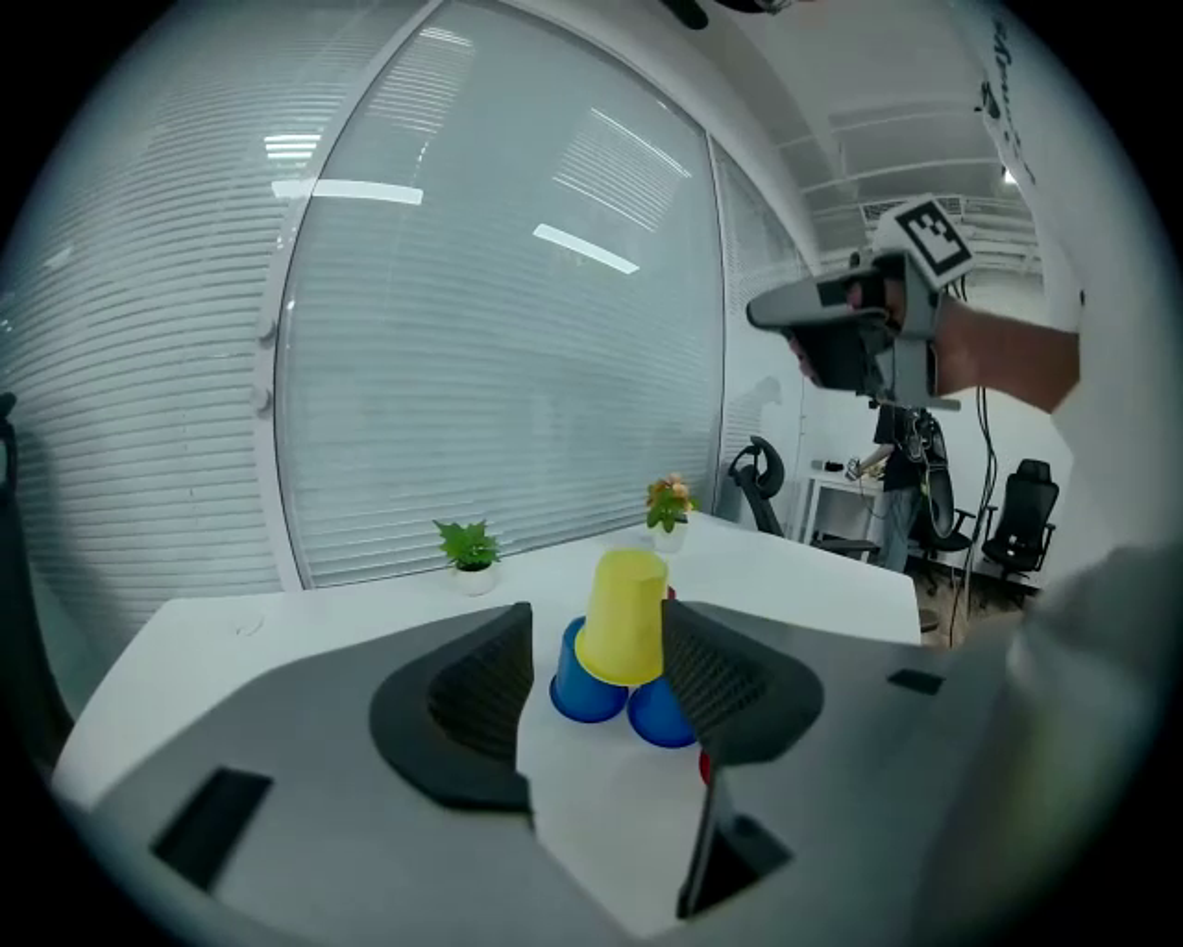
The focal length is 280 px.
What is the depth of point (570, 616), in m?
0.345
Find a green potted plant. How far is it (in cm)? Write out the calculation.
Position in the image: (470, 550)
Endpoints: (449, 560), (496, 549)
Size in the image = sqrt((496 - 449)^2 + (560 - 549)^2) = 48 px
True size ≈ 6.5 cm
Distance = focal length * true size / size in the image = 280 * 6.5 / 48 = 37.9 cm
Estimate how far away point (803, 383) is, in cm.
137.3
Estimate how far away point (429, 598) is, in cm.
34.3
